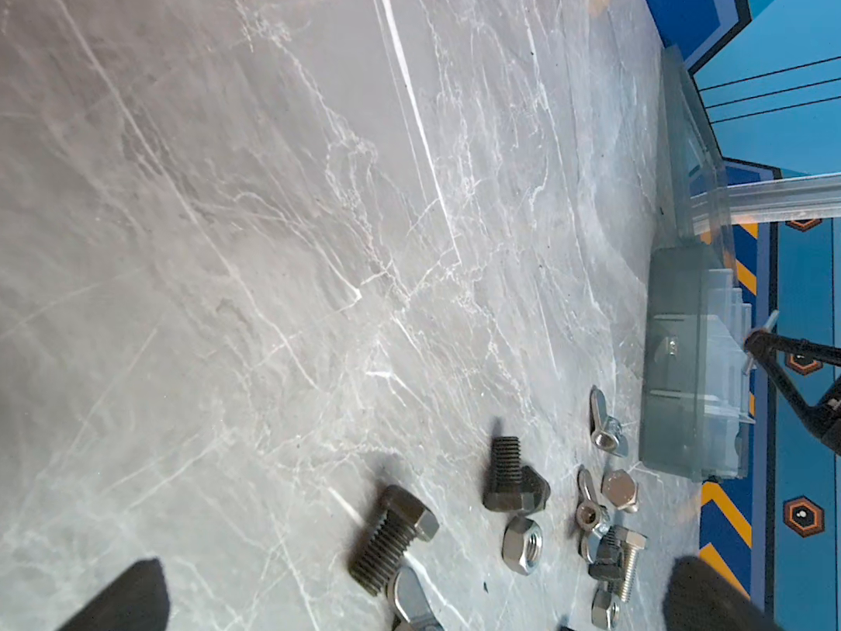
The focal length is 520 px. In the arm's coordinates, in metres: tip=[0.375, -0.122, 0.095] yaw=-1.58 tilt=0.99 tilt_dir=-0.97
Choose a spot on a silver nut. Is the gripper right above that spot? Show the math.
Silver nut: at (523, 535)
Going straight down, the gripper lands at: (181, 495)
Gap right in the picture ≈ 0.181 m
Gap up in the picture ≈ -0.064 m
Picture right, in the arm's axes = (cos(yaw), sin(yaw)) = (cos(-1.58), sin(-1.58)) = (-0.009, -1.000)
Picture up, in the arm's axes = (-sin(yaw), cos(yaw)) = (1.000, -0.009)
Move = gap right * picture right + gap up * picture up = 0.181 * (-0.009, -1.000) + (-0.064) * (1.000, -0.009) = (-0.066, -0.180) m
Goal = tip + move = (0.375, -0.122) + (-0.066, -0.180) = (0.309, -0.302) m
Distance to move = sqrt((-0.066)^2 + (-0.180)^2) = 0.192 m
Lined up (within 0.02 m)? 0.192 >= 0.02, so no
